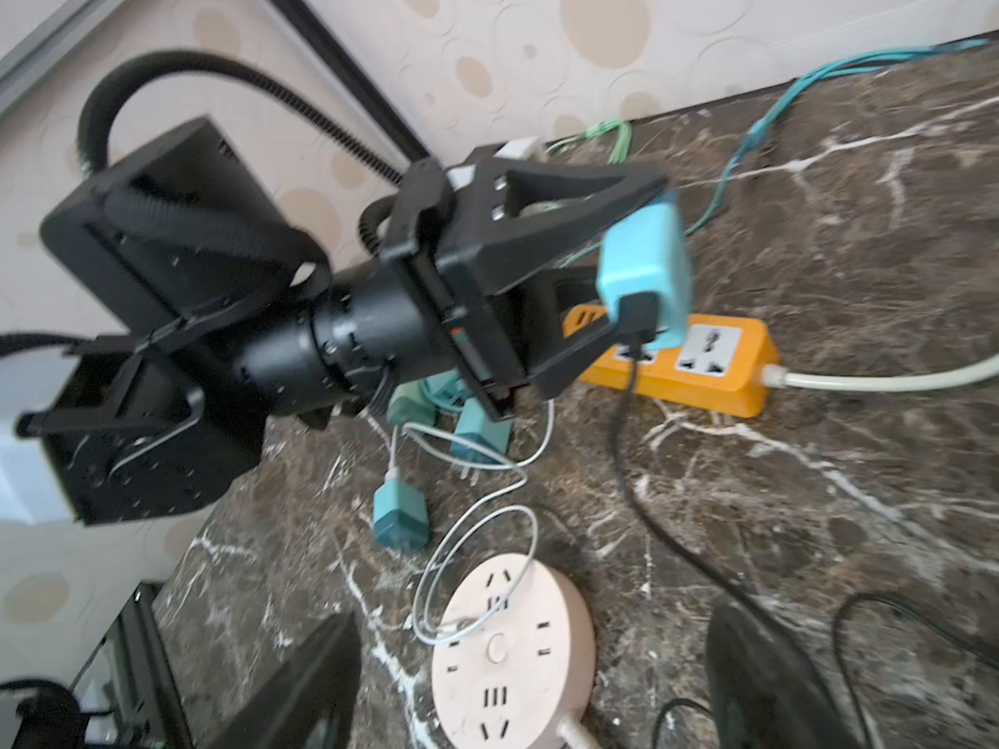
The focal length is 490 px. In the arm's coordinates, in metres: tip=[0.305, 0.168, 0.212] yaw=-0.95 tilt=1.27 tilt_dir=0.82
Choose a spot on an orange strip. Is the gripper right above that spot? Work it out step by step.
Orange strip: pixel (729, 373)
Going straight down, the gripper lands at: (775, 747)
Offset right in the picture ≈ 0.036 m (measured in the arm's xy plane; from this camera angle, the point appears left of the landing spot)
Offset up in the picture ≈ 0.161 m
Picture right, in the arm's axes = (cos(yaw), sin(yaw)) = (cos(-0.95), sin(-0.95)) = (0.582, -0.813)
Picture up, in the arm's axes = (-sin(yaw), cos(yaw)) = (0.813, 0.582)
Move = offset right · picture right + offset up · picture up = 0.036 · (0.582, -0.813) + 0.161 · (0.813, 0.582) = (0.152, 0.064) m
Goal = tip + move = (0.305, 0.168) + (0.152, 0.064) = (0.457, 0.232) m
Distance to move = √(0.152² + 0.064²) = 0.165 m
Lined up (within 0.02 m)? 0.165 ≥ 0.02, so no
